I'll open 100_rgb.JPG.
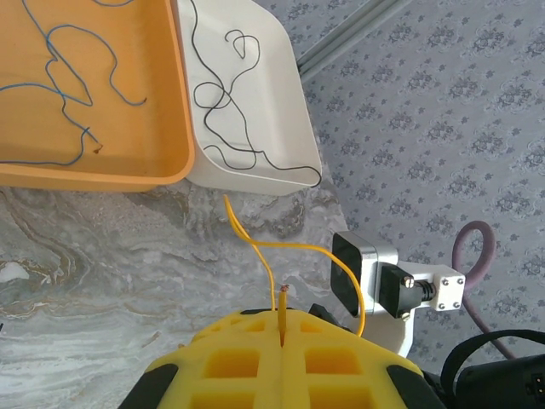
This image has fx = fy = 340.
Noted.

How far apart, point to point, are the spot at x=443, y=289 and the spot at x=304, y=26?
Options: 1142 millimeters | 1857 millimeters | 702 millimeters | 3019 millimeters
702 millimeters
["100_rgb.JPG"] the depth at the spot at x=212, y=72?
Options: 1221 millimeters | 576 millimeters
576 millimeters
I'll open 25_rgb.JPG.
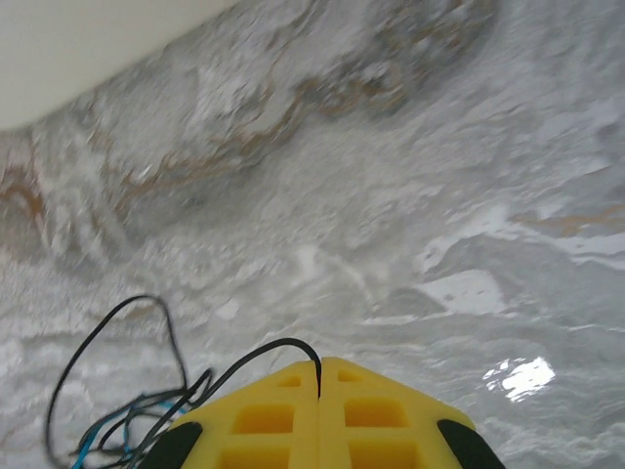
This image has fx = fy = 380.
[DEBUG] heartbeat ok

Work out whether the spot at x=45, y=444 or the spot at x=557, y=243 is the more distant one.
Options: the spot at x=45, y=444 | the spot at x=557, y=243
the spot at x=45, y=444
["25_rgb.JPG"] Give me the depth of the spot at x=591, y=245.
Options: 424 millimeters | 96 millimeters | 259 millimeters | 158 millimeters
158 millimeters
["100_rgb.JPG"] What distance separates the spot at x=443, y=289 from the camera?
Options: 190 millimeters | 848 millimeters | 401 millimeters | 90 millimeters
190 millimeters
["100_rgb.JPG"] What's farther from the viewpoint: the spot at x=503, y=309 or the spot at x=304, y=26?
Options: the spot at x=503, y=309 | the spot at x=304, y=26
the spot at x=304, y=26
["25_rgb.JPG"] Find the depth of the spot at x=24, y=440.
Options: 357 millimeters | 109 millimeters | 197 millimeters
197 millimeters
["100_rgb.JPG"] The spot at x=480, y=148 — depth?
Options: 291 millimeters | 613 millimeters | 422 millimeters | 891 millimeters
613 millimeters
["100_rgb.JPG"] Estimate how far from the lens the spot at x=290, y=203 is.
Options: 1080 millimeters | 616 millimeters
616 millimeters
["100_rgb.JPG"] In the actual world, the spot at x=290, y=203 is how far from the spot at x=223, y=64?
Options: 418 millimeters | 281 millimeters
281 millimeters
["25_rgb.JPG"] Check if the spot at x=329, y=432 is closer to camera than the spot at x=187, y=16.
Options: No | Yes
Yes
